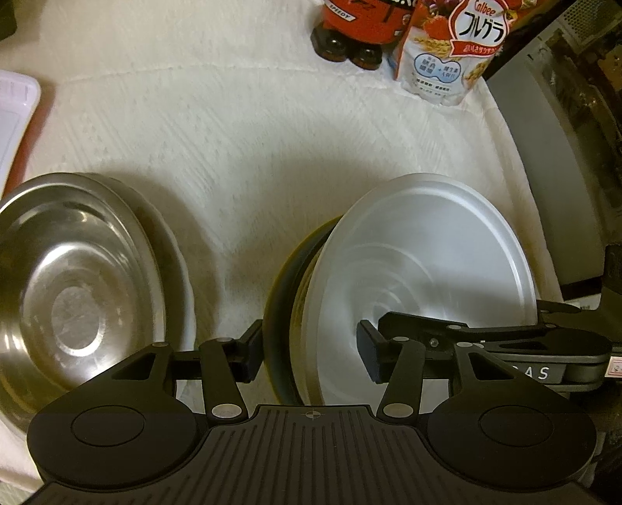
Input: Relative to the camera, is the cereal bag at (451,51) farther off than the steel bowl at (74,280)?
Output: yes
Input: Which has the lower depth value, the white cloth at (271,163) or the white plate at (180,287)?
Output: the white plate
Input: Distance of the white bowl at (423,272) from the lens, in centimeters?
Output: 17.0 cm
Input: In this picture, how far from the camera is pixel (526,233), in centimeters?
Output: 29.7 cm
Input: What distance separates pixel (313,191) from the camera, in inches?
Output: 9.5 in
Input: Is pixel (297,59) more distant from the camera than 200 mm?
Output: yes
